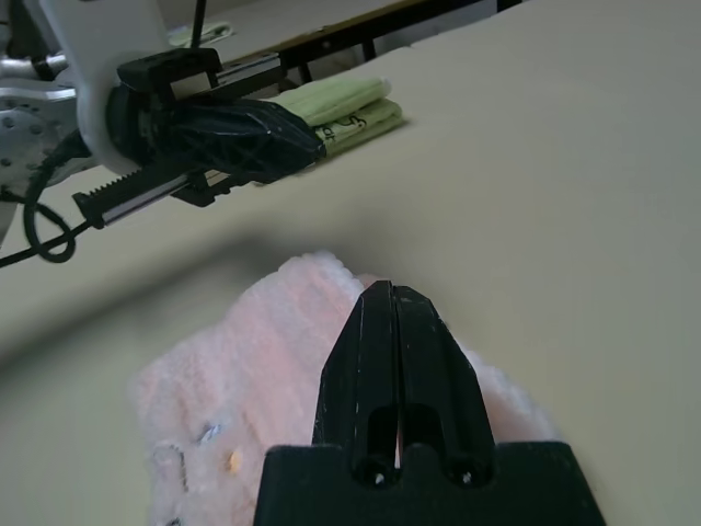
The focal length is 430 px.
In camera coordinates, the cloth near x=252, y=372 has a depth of 17 centimetres.
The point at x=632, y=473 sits 15 centimetres from the camera.
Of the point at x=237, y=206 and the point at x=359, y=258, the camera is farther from the point at x=237, y=206.
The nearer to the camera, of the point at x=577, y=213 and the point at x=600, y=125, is the point at x=577, y=213.
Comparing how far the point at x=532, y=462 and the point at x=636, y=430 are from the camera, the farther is the point at x=636, y=430.
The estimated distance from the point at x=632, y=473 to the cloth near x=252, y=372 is 14 centimetres.
